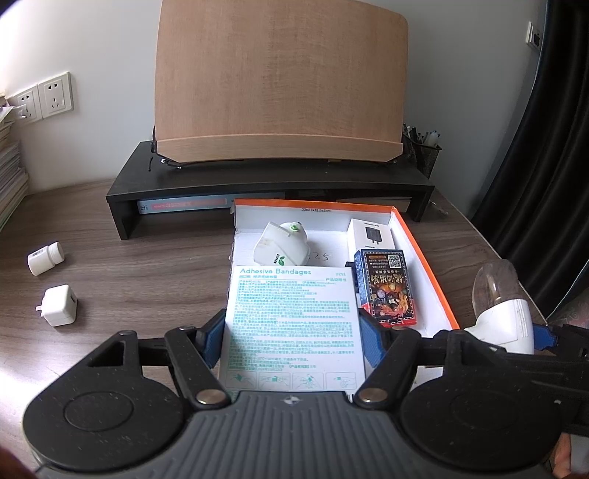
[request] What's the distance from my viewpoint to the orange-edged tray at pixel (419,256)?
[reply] 0.304 m.
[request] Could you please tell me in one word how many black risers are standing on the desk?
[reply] One
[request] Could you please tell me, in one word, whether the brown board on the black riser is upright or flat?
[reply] Upright
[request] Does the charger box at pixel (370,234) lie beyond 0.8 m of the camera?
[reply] No.
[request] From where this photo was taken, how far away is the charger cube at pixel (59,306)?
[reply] 0.216 m.
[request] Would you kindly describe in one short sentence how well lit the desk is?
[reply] The desk is well lit with fairly even light.
